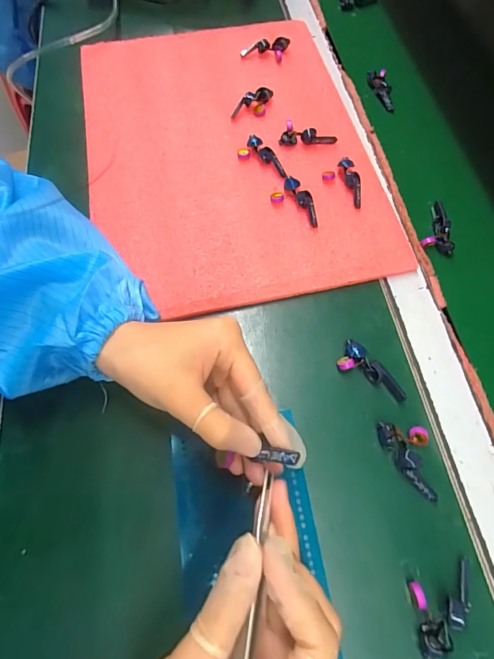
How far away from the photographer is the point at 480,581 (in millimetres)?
271

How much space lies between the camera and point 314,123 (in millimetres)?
359

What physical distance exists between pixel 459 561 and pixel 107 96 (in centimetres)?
48.9

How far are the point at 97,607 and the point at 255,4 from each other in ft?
1.965

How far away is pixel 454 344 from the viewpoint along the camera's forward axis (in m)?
0.317

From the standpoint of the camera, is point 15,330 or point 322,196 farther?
point 322,196

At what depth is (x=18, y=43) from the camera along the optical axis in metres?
0.678

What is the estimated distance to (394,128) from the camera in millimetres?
574

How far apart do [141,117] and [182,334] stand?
26.6cm

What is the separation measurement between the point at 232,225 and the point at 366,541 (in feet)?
0.809

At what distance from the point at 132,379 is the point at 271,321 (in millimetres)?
122

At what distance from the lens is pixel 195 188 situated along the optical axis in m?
0.351

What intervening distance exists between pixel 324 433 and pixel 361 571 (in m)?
0.080

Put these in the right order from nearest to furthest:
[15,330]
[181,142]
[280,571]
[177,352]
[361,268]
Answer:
[280,571] → [177,352] → [15,330] → [361,268] → [181,142]

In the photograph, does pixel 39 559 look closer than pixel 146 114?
Yes

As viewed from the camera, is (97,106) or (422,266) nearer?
(422,266)

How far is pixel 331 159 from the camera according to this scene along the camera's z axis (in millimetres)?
355

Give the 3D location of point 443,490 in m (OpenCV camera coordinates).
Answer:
(0.130, 0.100, 0.285)

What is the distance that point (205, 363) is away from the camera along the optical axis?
0.239 m

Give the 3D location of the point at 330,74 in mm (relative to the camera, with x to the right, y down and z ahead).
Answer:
(93, -286, 401)

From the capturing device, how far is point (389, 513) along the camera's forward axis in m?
0.285

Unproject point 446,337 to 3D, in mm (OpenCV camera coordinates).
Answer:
(157, 2, 318)

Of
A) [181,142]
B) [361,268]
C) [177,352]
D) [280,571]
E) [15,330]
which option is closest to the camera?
[280,571]
